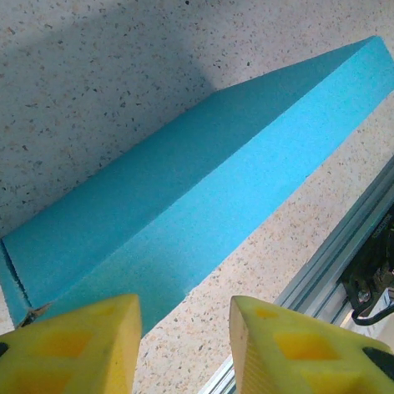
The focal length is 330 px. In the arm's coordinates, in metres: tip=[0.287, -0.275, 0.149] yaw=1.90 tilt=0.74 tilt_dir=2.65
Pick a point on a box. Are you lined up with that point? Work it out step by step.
Box: pixel (203, 168)
Going straight down, the gripper lands at: (170, 305)
Error right in the picture ≈ 0.019 m
Error up in the picture ≈ 0.043 m
Picture right, in the arm's axes = (cos(yaw), sin(yaw)) = (cos(1.90), sin(1.90)) = (-0.323, 0.946)
Picture up, in the arm's axes = (-sin(yaw), cos(yaw)) = (-0.946, -0.323)
Move = error right × picture right + error up × picture up = 0.019 × (-0.323, 0.946) + 0.043 × (-0.946, -0.323) = (-0.047, 0.004) m
New position = tip + move = (0.287, -0.275) + (-0.047, 0.004) = (0.240, -0.271) m
Length of the move = √((-0.047)² + 0.004²) = 0.047 m
Lined up (within 0.02 m)? 0.047 ≥ 0.02, so no
